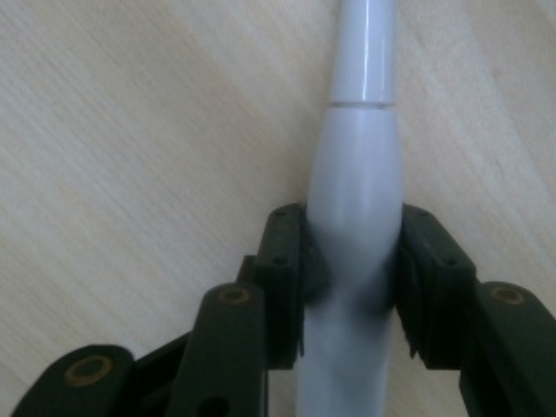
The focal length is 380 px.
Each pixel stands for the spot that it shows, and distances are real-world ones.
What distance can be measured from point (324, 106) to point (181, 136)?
4.1 centimetres

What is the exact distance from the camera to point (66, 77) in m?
0.109

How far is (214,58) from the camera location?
0.104m

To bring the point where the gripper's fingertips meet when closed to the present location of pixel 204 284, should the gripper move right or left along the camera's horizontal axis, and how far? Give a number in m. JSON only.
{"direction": "left", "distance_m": 0.042}

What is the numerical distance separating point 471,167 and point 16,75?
0.426 feet

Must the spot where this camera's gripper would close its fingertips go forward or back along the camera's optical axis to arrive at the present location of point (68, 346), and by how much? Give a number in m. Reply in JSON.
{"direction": "forward", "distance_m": 0.021}

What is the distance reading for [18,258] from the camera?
0.125 meters

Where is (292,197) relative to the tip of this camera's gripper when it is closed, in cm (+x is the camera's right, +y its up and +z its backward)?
(-1.5, 1.0, 0.0)

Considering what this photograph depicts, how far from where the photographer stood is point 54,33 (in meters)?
0.106

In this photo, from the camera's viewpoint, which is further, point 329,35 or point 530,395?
point 329,35

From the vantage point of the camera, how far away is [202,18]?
0.101m

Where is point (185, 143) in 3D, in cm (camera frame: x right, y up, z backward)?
(-2.6, 1.9, -11.0)

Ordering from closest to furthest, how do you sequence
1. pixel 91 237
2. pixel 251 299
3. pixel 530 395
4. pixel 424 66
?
pixel 530 395, pixel 251 299, pixel 424 66, pixel 91 237

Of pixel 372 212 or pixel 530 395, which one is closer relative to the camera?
pixel 530 395

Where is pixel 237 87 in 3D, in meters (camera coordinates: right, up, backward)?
(-0.011, 0.033, -0.105)

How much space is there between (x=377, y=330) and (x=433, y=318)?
0.060ft

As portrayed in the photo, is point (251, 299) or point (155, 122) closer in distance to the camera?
point (251, 299)

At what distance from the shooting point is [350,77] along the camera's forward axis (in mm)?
76

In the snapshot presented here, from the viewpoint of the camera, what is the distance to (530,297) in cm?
6.4

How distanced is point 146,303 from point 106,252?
2.0cm

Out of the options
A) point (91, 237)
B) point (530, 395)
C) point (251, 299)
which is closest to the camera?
point (530, 395)

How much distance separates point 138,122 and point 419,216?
0.272ft

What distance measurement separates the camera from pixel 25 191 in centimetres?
11.9

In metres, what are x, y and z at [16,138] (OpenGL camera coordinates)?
(-0.074, 0.020, -0.115)

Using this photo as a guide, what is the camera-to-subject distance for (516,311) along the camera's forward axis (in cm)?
6.1

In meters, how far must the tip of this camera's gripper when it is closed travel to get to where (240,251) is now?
0.032
